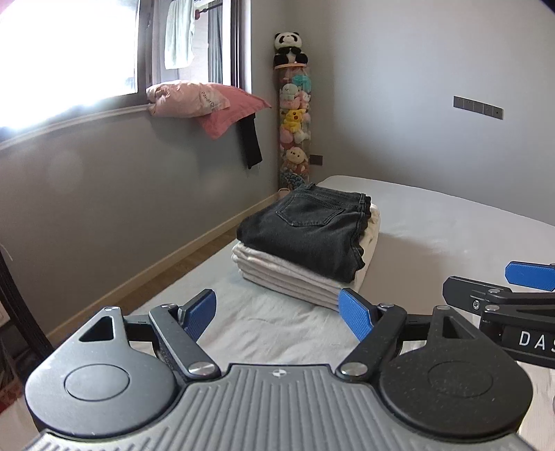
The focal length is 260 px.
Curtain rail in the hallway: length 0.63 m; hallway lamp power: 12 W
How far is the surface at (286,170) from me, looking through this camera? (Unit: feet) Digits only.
7.1
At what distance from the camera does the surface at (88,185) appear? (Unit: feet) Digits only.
3.0
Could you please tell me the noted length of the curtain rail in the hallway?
The noted length of the hallway curtain rail is 0.63 m.
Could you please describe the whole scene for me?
The photo shows a bedroom with grey walls, where a dark folded cloth rests on a pale folded stack on a light, flat surface. A tall clear column of plush toys with a panda on top stands in the far corner, and pink fabric is draped over a ledge by the window. Black gripper fingers reach in from the bottom of the view, and part of a black device shows at the right edge.
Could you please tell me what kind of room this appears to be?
It appears to be a bedroom.
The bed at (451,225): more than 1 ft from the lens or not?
Yes.
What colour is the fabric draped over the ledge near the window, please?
It is pink.
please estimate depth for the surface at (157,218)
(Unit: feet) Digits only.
4.3
